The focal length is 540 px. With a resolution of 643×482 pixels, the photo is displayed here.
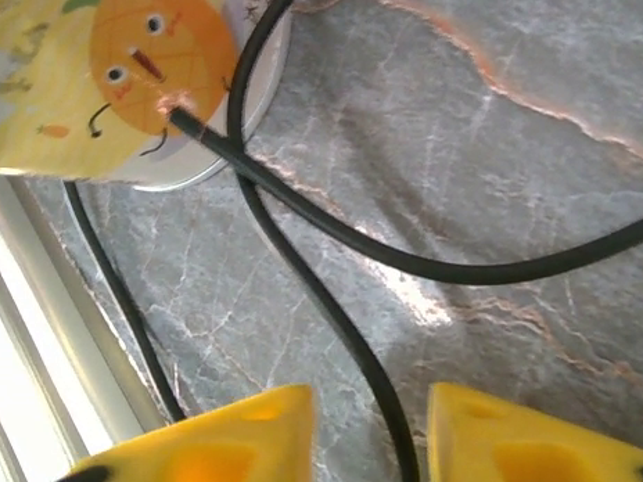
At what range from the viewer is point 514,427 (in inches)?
2.88

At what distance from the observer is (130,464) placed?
6.9 centimetres

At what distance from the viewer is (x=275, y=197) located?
4.26 inches

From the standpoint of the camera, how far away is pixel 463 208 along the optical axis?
0.094 metres

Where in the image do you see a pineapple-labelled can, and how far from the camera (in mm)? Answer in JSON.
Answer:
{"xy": [106, 32], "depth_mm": 84}

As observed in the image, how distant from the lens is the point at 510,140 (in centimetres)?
8.9

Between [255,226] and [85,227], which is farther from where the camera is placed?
[85,227]

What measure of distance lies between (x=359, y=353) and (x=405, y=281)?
16 millimetres

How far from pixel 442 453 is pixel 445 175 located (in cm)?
4.6

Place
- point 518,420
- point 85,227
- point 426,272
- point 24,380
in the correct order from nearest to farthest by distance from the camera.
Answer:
point 518,420 < point 426,272 < point 85,227 < point 24,380

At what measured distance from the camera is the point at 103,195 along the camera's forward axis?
15.0cm

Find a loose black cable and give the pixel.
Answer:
[506, 268]

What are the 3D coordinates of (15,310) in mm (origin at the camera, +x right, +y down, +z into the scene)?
(-92, 21, 174)

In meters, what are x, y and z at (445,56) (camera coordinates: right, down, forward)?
(0.023, -0.034, 0.095)

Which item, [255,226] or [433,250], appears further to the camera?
[255,226]

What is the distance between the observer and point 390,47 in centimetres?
10.2

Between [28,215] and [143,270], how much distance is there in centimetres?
5.4

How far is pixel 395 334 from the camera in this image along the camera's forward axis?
10.2 cm

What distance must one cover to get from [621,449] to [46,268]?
0.156 m
